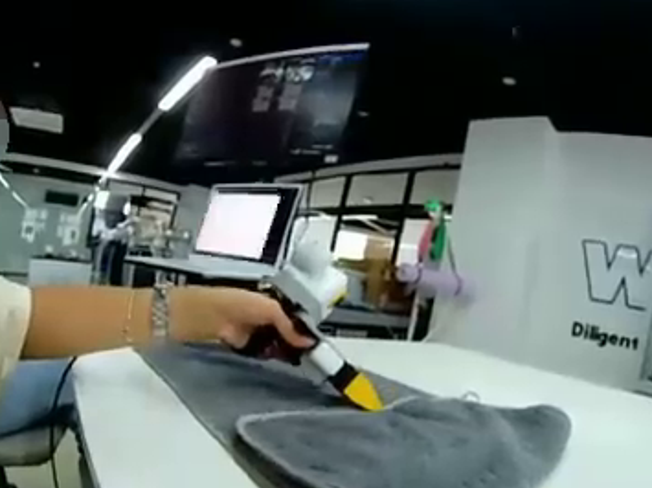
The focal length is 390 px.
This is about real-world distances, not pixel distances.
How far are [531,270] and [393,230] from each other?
2118 mm

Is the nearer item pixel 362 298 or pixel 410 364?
pixel 410 364

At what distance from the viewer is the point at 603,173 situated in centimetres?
241.4

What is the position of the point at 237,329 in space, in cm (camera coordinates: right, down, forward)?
(-9.3, 8.4, 39.2)

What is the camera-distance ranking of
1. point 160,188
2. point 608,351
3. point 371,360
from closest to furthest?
point 371,360, point 608,351, point 160,188

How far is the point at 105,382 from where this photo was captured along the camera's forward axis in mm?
353

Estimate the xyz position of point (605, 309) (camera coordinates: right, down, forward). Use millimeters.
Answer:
(1935, 373, 2190)

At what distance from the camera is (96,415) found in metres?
0.27

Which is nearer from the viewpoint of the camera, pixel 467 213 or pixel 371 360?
pixel 371 360

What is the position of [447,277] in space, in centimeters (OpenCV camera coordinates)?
(84.1, 22.7, 261.1)

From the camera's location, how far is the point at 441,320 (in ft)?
9.66

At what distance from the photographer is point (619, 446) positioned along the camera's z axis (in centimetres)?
33.3

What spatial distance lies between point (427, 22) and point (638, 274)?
2.34 m

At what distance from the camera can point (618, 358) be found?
6.662ft

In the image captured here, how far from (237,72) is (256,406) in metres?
1.06

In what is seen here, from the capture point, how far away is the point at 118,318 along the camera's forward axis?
35.2cm

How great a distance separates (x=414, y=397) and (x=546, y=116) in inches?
123.60

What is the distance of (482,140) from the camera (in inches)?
122.03

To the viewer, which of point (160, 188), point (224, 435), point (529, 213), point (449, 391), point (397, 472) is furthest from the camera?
point (160, 188)

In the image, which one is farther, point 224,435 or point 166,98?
point 166,98

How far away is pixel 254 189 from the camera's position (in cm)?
110.2

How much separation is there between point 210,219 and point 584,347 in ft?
8.31

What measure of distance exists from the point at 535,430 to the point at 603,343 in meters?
2.53
